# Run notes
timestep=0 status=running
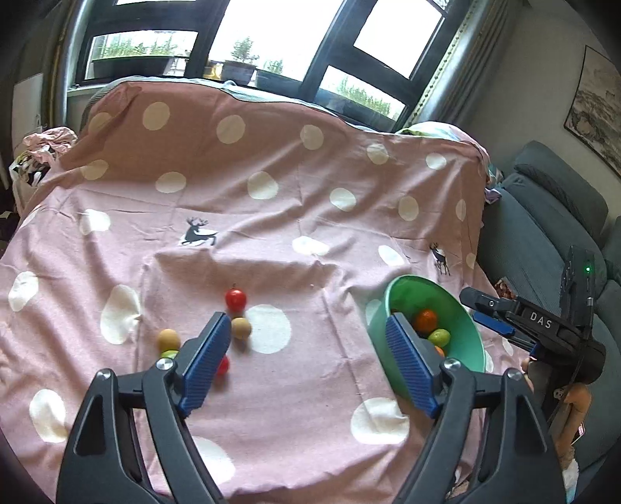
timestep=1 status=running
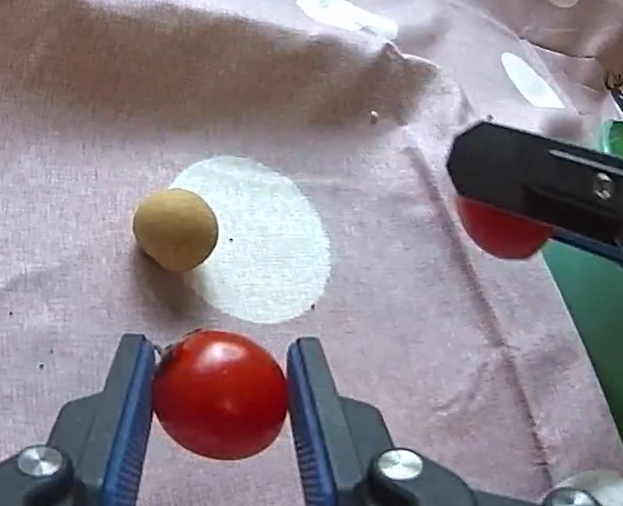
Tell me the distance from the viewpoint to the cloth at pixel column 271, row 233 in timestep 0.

0.410 meters

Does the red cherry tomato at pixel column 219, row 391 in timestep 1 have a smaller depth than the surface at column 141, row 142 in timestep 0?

yes

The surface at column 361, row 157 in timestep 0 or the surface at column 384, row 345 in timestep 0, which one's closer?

the surface at column 384, row 345 in timestep 0

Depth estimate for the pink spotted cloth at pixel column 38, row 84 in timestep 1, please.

0.181 meters

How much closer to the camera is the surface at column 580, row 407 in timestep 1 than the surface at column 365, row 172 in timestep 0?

0.391 meters

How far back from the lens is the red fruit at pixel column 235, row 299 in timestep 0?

0.278 meters

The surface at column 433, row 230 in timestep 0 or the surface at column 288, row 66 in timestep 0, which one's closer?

the surface at column 433, row 230 in timestep 0

